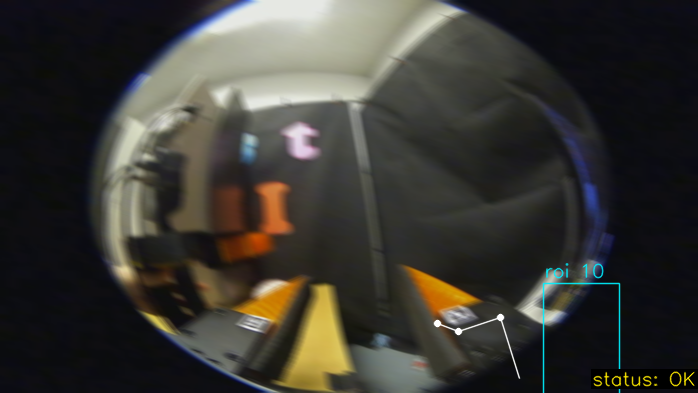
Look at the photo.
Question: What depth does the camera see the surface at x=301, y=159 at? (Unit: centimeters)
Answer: It's about 107.4 centimeters away.

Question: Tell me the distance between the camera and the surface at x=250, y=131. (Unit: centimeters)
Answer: I'd say 101.0 centimeters.

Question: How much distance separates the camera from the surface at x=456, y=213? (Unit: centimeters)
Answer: Estimated at 65.5 centimeters.

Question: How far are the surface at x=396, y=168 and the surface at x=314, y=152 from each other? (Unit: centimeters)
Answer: Straight line: 54.1 centimeters.

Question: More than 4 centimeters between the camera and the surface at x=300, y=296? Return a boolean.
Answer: true

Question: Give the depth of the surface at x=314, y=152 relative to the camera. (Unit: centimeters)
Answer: Depth: 110.4 centimeters.

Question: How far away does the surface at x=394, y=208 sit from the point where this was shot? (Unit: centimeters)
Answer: The surface at x=394, y=208 sits about 104.1 centimeters away.

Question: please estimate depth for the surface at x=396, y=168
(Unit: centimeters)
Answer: Estimated at 103.0 centimeters.

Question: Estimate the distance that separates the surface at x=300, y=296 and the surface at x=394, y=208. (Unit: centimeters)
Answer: Roughly 98.3 centimeters.

